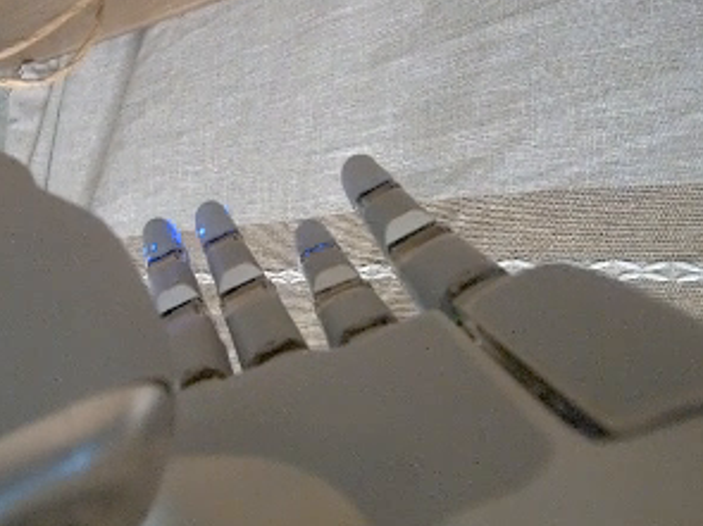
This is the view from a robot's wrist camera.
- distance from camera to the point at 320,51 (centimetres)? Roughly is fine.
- 54 cm
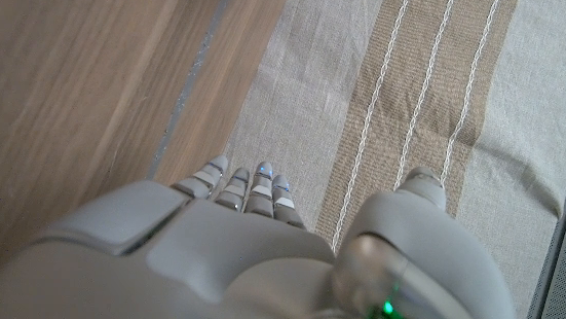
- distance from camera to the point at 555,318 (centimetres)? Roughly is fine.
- 96 cm
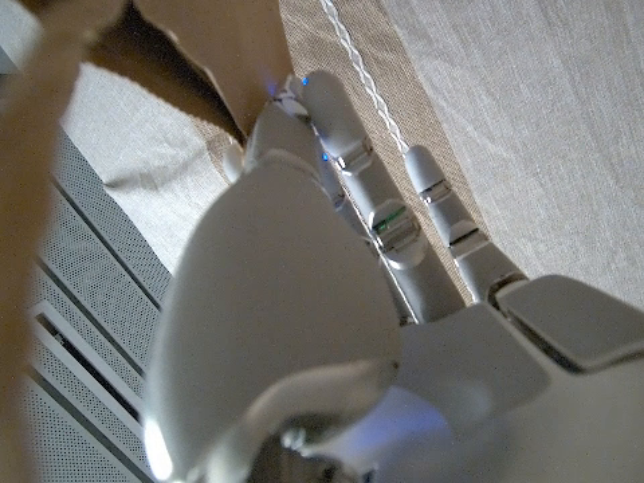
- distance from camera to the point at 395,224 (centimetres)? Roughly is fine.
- 11 cm
